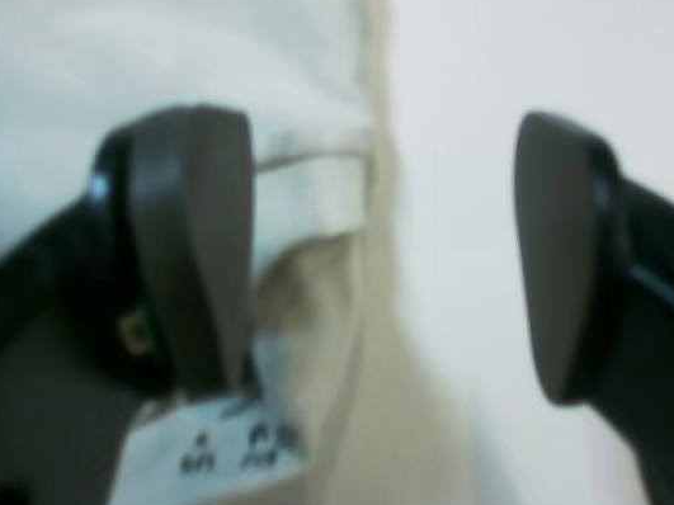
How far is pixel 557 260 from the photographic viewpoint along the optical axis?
0.092m

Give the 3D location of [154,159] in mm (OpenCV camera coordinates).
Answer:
(-21, -11, 83)

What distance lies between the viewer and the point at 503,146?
0.193m

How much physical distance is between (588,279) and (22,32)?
0.152 metres

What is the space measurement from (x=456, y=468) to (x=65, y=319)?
0.411 feet

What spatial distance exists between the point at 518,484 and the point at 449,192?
78mm

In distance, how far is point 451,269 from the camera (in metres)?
0.187

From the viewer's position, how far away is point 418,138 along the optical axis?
0.635 ft

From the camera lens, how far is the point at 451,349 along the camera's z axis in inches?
7.22

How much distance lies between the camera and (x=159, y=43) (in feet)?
0.562

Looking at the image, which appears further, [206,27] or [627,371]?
[206,27]

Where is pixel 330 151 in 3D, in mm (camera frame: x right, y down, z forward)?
(-1, -24, 162)

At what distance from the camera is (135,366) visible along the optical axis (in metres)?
0.093

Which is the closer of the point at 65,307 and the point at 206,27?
the point at 65,307

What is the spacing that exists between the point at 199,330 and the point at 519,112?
13.6cm

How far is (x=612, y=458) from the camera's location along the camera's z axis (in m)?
0.178

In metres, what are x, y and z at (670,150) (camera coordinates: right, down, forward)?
(0.096, -0.029, 0.193)

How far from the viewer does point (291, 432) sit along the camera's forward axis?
0.546 feet

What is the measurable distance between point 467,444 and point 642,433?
3.99 inches

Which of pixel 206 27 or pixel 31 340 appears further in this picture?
pixel 206 27
